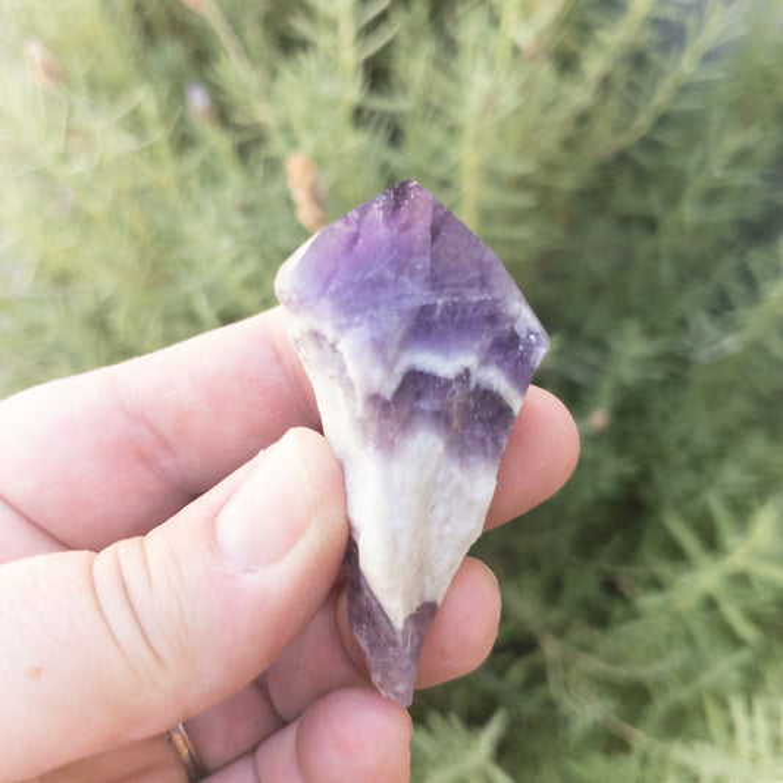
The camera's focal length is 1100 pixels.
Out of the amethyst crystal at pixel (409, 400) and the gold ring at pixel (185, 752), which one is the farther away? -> The gold ring, I'd say.
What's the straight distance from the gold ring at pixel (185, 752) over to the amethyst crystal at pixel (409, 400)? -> Just about 5.9 cm.
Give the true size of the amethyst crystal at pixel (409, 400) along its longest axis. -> About 5.4 cm, I think.
